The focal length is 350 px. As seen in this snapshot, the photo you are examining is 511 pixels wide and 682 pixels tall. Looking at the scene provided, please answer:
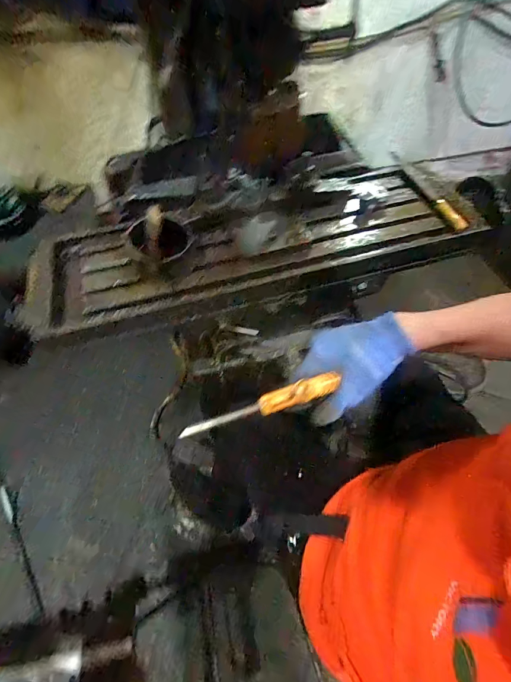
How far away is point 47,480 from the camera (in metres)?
1.26

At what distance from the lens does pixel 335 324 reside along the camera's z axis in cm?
71.9

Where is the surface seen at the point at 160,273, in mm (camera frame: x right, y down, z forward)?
(-153, -109, 558)

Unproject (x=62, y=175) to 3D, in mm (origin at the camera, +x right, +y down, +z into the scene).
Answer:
(-890, -765, 1599)

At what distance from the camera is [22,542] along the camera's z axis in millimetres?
1157

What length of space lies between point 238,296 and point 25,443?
116.7 centimetres

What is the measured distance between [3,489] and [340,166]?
146.6 cm

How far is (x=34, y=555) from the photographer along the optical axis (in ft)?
3.70

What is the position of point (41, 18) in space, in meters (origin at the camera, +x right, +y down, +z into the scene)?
(-0.687, -1.033, 1.111)

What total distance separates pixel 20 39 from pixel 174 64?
1.01 meters

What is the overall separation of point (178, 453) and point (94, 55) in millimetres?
1420

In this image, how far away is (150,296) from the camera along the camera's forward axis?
56.1 centimetres

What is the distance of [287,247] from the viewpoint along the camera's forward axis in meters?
0.59

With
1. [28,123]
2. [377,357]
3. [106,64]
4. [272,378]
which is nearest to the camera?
[377,357]

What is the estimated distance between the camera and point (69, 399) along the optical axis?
137.9 centimetres

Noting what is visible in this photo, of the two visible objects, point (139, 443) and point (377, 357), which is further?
point (139, 443)

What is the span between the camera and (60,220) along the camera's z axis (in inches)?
56.74

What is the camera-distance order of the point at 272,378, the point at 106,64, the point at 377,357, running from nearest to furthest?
the point at 377,357 < the point at 272,378 < the point at 106,64

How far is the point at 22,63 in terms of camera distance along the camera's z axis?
125.0cm

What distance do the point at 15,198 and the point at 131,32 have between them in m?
0.72

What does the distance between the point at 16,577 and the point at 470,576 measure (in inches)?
55.21

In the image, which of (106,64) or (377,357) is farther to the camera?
(106,64)

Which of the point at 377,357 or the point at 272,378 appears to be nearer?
the point at 377,357
